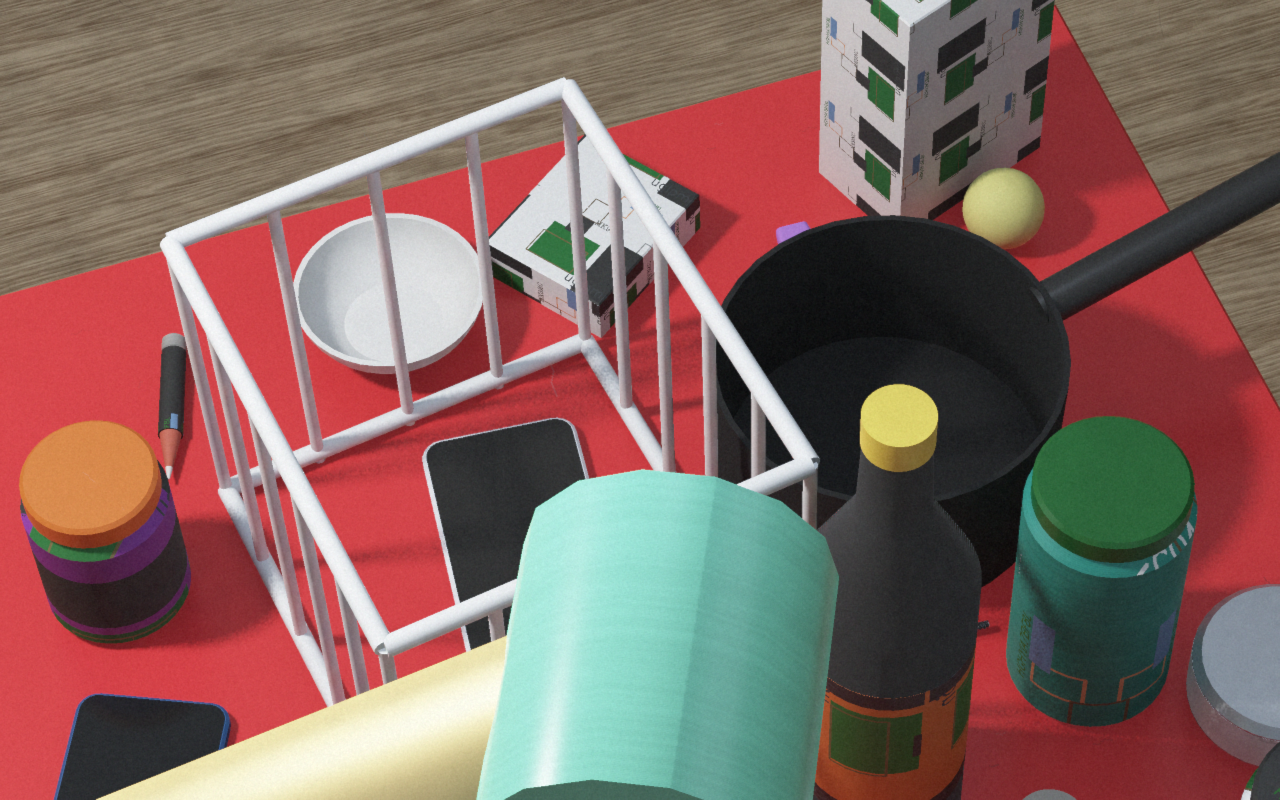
The ball seen at column 1004, row 207 and the bowl seen at column 357, row 297 are 0.33 metres apart.
The straight-line distance between the pot seen at column 937, row 340 and the point at column 81, row 788 is 0.48 metres.
The camera sees the marker seen at column 172, row 397 at a depth of 1.68 metres.
